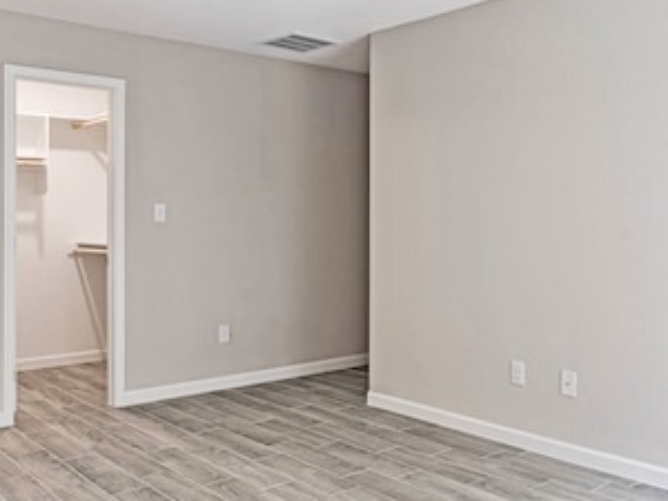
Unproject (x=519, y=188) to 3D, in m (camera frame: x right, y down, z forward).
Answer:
(1.01, -0.34, 4.08)

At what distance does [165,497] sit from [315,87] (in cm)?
350

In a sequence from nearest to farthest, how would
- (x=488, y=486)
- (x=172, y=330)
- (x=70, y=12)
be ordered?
(x=488, y=486), (x=70, y=12), (x=172, y=330)

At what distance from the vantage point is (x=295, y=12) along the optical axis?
14.4 ft

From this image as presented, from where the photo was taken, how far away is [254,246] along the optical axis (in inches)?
221

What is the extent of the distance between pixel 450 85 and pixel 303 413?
2.20 metres

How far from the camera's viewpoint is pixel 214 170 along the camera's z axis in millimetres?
5374

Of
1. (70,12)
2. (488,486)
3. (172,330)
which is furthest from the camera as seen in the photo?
(172,330)

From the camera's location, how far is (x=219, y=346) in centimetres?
546

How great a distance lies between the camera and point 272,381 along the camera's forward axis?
5.67m

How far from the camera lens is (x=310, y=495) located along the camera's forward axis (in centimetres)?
339

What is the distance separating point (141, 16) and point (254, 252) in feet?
6.18

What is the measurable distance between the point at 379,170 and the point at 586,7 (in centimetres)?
170

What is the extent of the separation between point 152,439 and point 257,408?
848 millimetres

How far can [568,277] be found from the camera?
386cm

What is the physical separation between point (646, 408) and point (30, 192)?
15.9 ft

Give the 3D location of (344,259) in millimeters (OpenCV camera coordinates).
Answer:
(83, 68, 6175)

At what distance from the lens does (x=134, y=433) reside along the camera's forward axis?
14.3 ft

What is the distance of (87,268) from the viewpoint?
6437 mm

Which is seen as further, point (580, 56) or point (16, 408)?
point (16, 408)

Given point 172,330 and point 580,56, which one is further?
point 172,330

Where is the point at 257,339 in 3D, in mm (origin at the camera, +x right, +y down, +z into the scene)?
(-567, 655, 5664)

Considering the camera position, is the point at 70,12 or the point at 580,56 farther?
the point at 70,12
